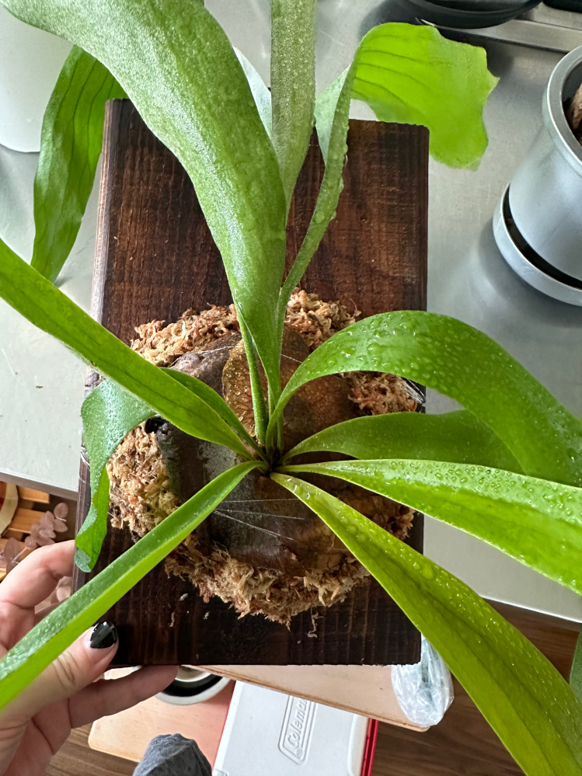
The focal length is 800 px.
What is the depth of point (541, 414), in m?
0.264
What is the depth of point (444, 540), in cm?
49.7
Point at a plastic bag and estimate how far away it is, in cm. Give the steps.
Pixel: (423, 687)
Endpoints: (423, 636), (423, 726)
Apparent size = 726 - 636 = 90 px
Actual size ≈ 6.3 cm
Distance = focal length * actual size / apparent size = 800 * 6.3 / 90 = 56.0 cm
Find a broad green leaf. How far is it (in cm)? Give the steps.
Pixel: (324, 192)
Endpoints: (271, 440), (352, 64)
Apparent size = sqrt((352 - 271)^2 + (440 - 64)^2) = 385 px
Actual size ≈ 13.5 cm
Distance = focal length * actual size / apparent size = 800 * 13.5 / 385 = 28.1 cm
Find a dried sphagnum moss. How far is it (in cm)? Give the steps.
Pixel: (154, 480)
Endpoints: (235, 608), (296, 289)
Apparent size = sqrt((296 - 235)^2 + (608 - 289)^2) = 325 px
Actual size ≈ 14.0 cm
Distance = focal length * actual size / apparent size = 800 * 14.0 / 325 = 34.5 cm
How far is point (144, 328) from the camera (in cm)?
37.0
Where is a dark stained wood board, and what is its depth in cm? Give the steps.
Pixel: (191, 275)
Endpoints: (245, 663), (311, 143)
Apparent size = sqrt((311 - 245)^2 + (663 - 143)^2) = 524 px
Actual size ≈ 25.0 cm
Distance = focal length * actual size / apparent size = 800 * 25.0 / 524 = 38.2 cm
